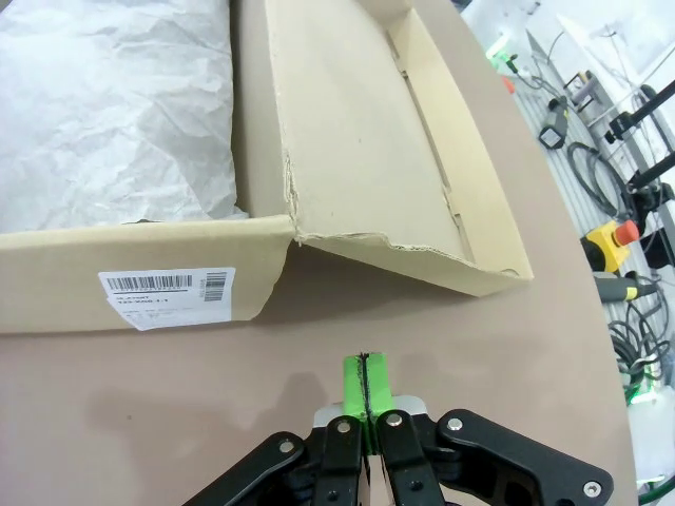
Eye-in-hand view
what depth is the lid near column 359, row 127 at around 20 cm
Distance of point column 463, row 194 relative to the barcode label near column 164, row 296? around 25 cm
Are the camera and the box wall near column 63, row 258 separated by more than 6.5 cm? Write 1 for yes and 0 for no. 1
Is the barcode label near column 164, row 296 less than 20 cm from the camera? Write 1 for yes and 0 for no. 1
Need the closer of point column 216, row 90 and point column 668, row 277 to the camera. point column 216, row 90
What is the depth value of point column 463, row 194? around 31 cm
